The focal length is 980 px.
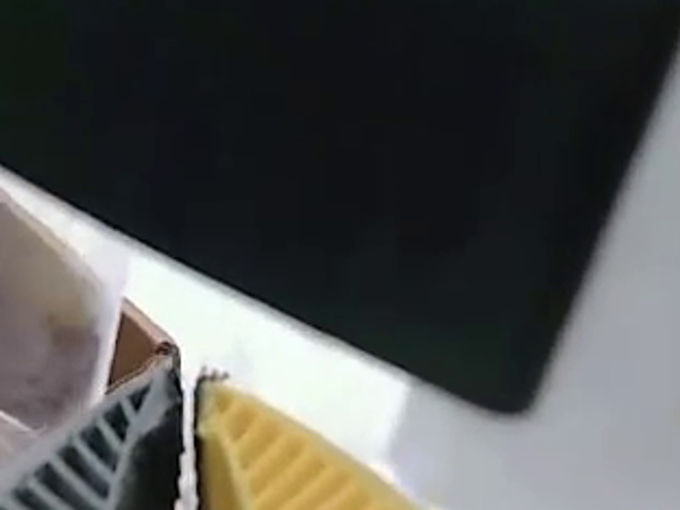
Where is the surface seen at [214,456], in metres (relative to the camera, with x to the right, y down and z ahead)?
(-0.015, 0.024, 0.117)

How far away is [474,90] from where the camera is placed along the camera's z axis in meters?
0.06

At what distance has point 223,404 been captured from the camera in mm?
122

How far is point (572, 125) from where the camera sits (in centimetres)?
6.3

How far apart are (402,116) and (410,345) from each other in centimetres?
1.7

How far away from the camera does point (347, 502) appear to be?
0.11 meters

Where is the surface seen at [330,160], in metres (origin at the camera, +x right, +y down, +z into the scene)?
(-0.001, -0.007, 0.069)

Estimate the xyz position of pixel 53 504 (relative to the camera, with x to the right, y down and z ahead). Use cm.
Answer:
(-2.9, 2.5, 9.9)

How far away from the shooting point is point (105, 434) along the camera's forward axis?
0.375 ft

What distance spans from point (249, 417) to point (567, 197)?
6.5cm

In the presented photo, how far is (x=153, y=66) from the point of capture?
2.82 inches

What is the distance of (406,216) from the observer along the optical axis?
69 mm

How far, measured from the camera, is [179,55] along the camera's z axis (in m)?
0.07

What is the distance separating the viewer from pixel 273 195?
0.236ft
